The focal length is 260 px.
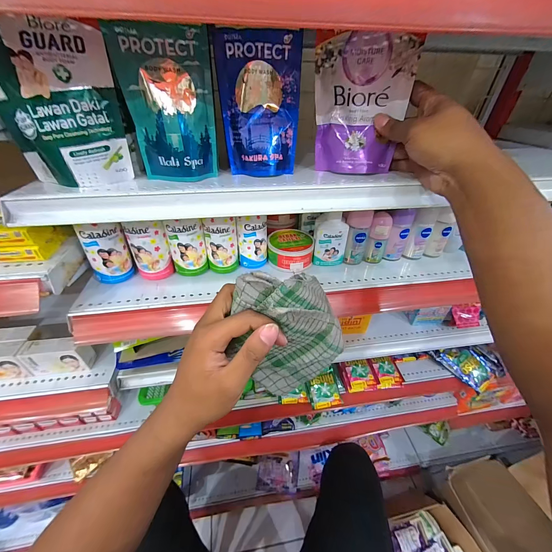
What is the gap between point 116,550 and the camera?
0.879ft

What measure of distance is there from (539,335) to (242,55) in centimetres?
39.4

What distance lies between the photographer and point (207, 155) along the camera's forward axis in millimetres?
315

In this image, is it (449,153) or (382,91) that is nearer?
(449,153)

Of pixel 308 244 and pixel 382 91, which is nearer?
pixel 382 91

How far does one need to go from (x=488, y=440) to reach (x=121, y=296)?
1.39m

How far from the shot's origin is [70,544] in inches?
9.90

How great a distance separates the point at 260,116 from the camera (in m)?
0.31

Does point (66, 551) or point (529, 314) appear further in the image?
point (66, 551)

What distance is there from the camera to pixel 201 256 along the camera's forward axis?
0.40 m

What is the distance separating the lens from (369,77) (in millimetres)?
297

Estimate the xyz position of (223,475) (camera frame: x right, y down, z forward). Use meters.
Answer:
(-0.196, 0.742, 0.955)

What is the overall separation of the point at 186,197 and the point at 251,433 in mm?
666

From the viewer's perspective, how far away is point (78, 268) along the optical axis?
0.37m

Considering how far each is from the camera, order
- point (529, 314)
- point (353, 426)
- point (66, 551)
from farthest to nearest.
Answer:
1. point (353, 426)
2. point (66, 551)
3. point (529, 314)

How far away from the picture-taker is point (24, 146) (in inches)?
11.17

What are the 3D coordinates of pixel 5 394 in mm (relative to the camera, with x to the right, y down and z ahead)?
(-492, 216, 467)

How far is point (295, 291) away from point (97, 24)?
0.31 metres

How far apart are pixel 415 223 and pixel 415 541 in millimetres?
970

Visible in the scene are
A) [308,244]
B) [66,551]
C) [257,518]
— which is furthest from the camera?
[257,518]

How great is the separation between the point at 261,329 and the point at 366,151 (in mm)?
268

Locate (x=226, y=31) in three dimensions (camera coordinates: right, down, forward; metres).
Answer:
(-0.051, -0.254, 0.266)

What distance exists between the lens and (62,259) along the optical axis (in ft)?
1.12
